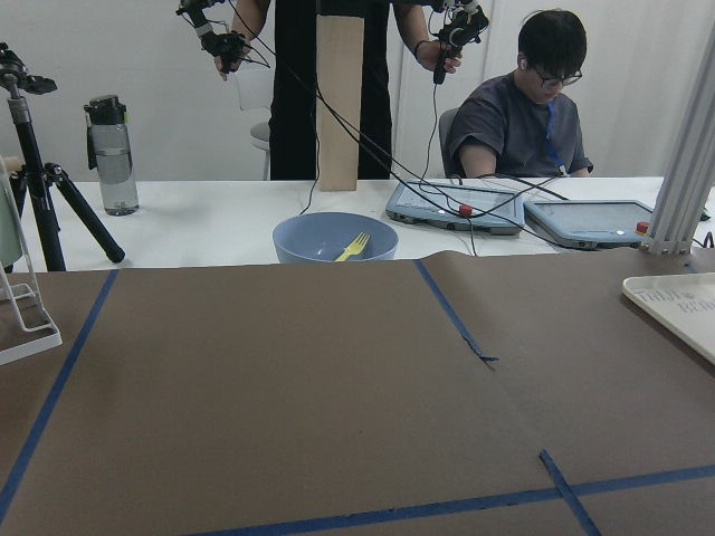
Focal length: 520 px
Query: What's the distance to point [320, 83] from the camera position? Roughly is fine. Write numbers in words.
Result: Forty-six inches.
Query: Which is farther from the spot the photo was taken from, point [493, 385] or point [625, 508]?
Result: Point [493, 385].
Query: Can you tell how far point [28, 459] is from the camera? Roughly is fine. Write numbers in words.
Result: Fifteen inches.
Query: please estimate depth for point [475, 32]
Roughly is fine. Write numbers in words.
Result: Forty-eight inches.
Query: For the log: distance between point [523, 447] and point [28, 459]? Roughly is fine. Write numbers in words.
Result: Fifteen inches.
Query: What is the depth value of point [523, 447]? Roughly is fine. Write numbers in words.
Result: Seventeen inches.
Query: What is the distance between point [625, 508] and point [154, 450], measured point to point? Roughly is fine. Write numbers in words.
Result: Fourteen inches.
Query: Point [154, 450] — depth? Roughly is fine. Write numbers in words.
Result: Sixteen inches.
